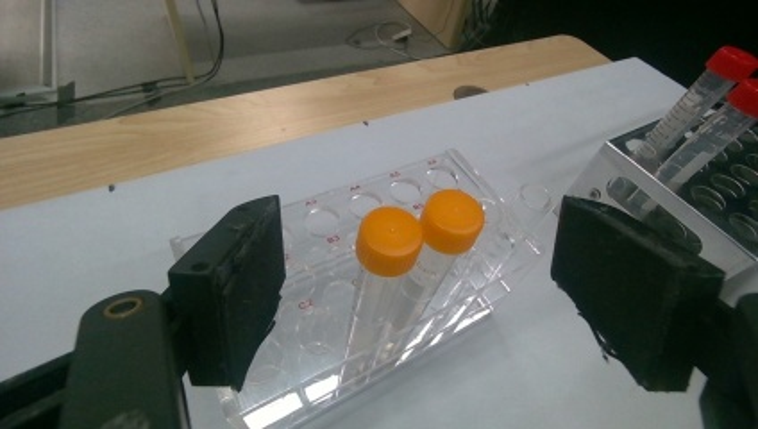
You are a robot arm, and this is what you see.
true width of the orange cap near [390, 238]: 0.019 metres
distant one of the orange cap near [390, 238], the red cap near [733, 63]: The red cap
